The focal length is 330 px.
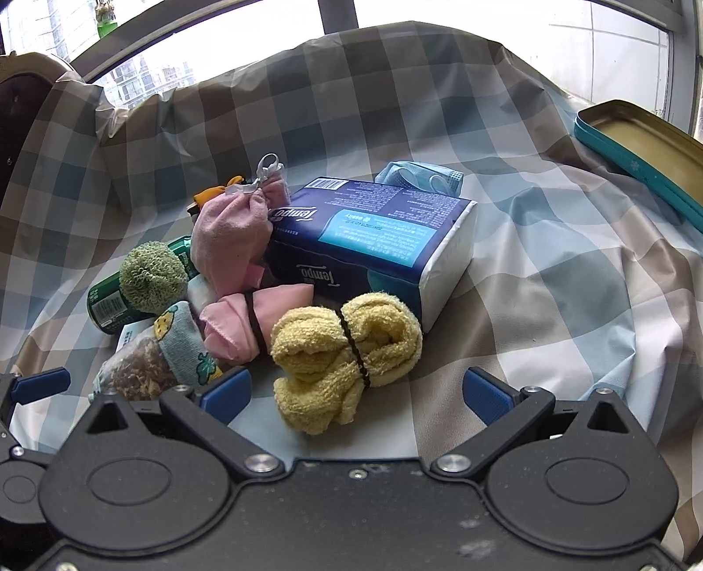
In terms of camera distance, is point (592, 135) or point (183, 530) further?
point (592, 135)

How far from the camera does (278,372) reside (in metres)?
0.22

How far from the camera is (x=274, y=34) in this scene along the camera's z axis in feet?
1.80

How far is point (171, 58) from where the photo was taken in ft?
1.78

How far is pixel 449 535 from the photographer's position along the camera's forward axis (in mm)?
38

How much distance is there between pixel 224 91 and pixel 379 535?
0.56m

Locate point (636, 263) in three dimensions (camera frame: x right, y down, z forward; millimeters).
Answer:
(248, -24, 218)

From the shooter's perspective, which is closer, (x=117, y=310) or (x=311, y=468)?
(x=311, y=468)

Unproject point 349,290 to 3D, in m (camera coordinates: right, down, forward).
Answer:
(-0.008, 0.000, 0.235)

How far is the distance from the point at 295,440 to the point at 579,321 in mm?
210

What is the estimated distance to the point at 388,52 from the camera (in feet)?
1.35

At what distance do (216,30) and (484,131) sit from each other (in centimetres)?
63.8

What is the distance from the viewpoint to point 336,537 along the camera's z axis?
0.127 ft

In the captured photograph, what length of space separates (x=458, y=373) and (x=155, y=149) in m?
0.56

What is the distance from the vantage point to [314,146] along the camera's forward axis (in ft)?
1.54

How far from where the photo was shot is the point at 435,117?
43.9cm

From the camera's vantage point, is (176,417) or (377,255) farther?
(377,255)

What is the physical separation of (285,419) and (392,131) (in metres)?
0.43

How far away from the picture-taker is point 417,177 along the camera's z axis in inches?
10.41

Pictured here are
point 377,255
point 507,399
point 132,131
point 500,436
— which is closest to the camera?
point 500,436

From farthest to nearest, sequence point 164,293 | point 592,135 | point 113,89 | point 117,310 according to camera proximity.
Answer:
1. point 113,89
2. point 592,135
3. point 117,310
4. point 164,293

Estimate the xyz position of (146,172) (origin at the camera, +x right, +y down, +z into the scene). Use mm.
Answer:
(-372, -204, 457)

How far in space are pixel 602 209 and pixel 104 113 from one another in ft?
2.58
